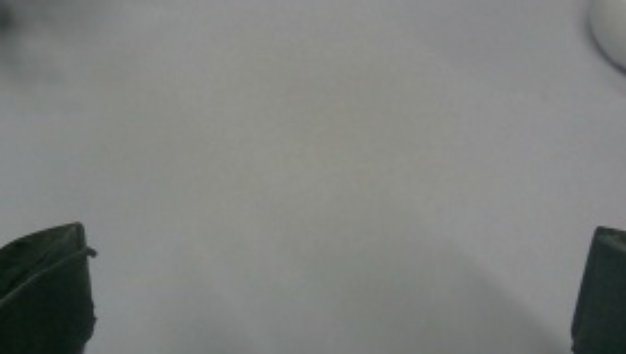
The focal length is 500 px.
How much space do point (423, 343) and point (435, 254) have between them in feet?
0.12

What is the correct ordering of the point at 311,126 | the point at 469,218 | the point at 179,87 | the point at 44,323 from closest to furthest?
1. the point at 44,323
2. the point at 469,218
3. the point at 311,126
4. the point at 179,87

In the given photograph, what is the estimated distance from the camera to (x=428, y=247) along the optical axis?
0.609ft

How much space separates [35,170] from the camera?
0.22m

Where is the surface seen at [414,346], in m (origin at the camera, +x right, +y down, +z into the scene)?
(0.033, 0.055, 0.160)

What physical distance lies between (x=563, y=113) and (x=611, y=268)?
169 millimetres

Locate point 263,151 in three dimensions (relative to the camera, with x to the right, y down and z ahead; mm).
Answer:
(-22, -11, 222)

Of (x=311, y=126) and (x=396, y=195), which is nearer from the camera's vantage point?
(x=396, y=195)

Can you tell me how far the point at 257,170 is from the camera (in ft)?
0.70

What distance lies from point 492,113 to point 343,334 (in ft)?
0.43

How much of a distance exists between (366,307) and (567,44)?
0.19m

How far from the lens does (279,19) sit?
0.969 feet

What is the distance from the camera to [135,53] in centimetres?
27.7

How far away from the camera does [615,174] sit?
20.7 centimetres

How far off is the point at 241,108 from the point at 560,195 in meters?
0.14

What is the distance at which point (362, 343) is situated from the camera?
161 millimetres

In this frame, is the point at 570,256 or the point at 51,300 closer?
the point at 51,300

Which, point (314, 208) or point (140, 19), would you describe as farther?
point (140, 19)

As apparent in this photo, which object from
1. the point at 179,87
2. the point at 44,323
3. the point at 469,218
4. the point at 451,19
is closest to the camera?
the point at 44,323

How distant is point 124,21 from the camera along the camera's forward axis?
11.80 inches

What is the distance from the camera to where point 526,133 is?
0.23 metres

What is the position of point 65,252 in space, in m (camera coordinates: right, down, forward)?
(-0.040, 0.012, 0.077)

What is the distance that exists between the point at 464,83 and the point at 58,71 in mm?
215
